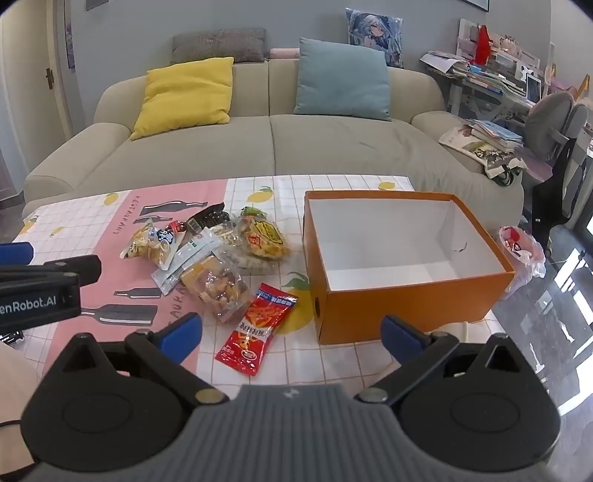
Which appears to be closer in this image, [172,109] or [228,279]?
[228,279]

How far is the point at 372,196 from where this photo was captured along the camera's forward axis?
0.47m

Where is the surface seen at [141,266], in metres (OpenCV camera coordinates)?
(-0.292, 0.032, 0.479)

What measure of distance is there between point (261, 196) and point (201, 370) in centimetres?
43.9

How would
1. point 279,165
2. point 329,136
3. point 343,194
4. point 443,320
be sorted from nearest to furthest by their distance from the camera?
1. point 443,320
2. point 343,194
3. point 279,165
4. point 329,136

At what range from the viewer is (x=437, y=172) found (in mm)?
834

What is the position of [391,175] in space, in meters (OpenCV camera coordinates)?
(0.300, -0.228, 0.793)

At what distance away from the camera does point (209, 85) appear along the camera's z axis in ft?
3.41

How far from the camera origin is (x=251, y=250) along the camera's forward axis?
1.511 feet

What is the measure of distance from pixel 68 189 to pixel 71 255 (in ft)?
1.54

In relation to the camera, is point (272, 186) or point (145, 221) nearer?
point (145, 221)

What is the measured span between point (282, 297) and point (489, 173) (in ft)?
3.14

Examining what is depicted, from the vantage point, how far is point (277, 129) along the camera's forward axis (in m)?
1.03

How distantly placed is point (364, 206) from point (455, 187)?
0.59m

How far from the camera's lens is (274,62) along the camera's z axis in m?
1.19

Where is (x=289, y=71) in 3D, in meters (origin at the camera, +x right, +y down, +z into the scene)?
(-0.019, -0.899, 1.188)

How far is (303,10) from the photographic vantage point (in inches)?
42.82

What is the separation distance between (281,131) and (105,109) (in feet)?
3.41

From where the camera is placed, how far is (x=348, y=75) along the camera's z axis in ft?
3.60

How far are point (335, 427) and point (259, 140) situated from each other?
39.35 inches

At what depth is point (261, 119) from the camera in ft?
3.75

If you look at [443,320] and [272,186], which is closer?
[443,320]

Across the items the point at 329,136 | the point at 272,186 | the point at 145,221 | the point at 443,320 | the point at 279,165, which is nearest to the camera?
the point at 443,320
